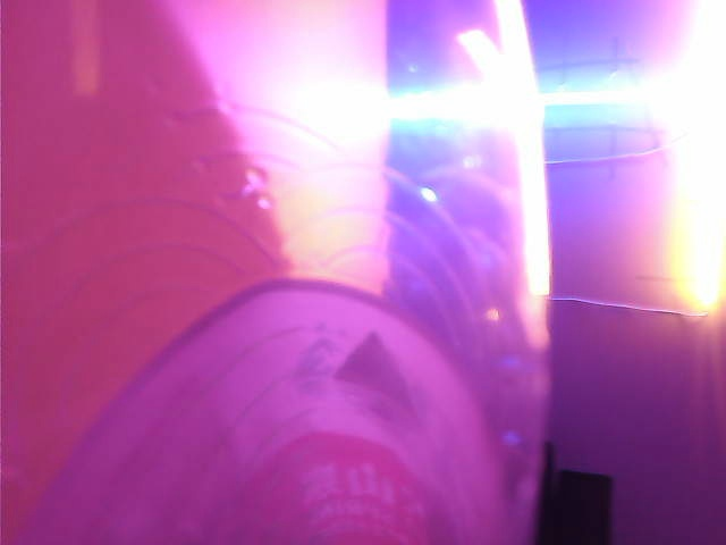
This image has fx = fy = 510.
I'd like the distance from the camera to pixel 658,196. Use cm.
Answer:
145.8 centimeters
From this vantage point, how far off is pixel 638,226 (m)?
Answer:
1.489 meters
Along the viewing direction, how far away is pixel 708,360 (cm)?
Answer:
146.0 centimeters
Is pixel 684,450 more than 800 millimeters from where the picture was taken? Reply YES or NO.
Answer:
YES
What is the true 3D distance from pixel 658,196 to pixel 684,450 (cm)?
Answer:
74.4 centimeters
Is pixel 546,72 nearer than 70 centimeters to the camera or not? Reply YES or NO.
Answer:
NO
